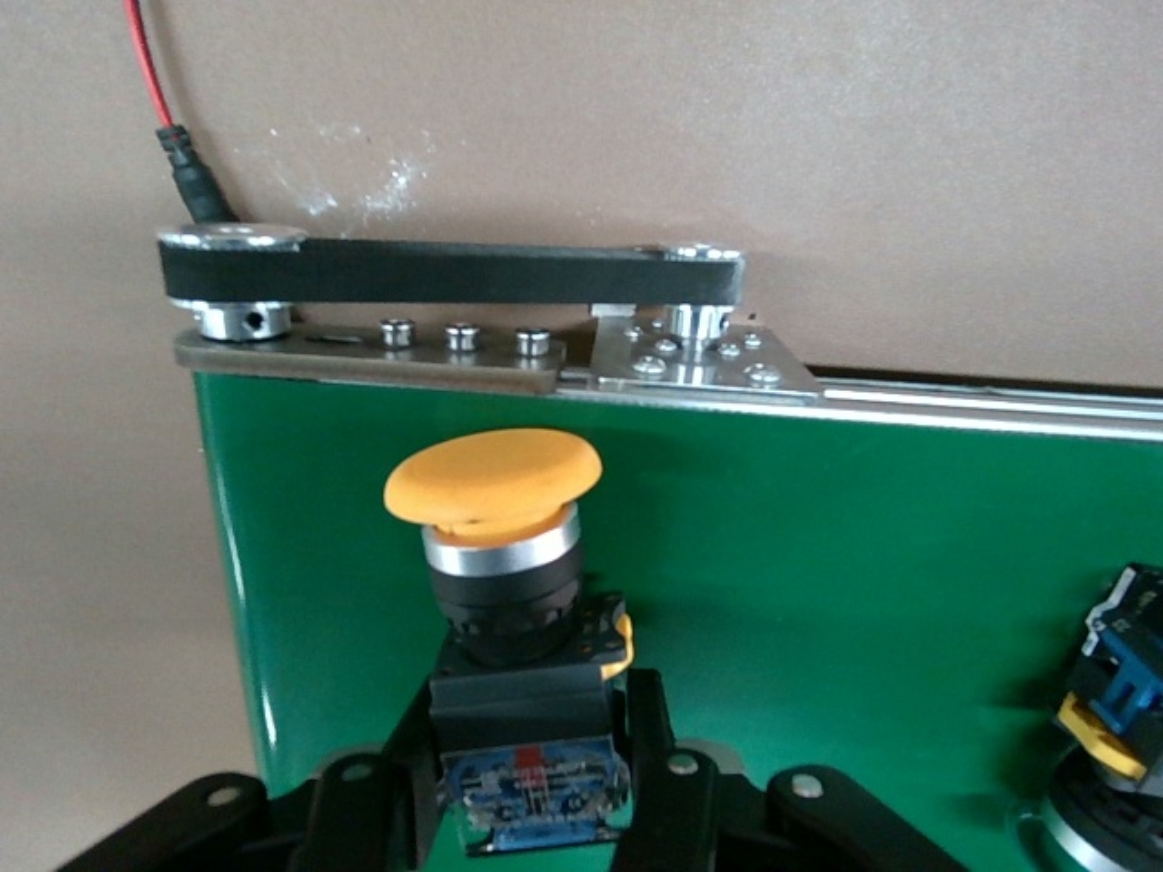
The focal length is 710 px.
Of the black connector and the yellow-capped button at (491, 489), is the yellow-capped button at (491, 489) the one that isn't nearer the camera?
no

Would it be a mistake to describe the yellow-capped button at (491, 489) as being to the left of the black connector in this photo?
yes

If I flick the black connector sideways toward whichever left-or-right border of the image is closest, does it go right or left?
left

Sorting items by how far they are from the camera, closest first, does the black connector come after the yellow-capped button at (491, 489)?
yes

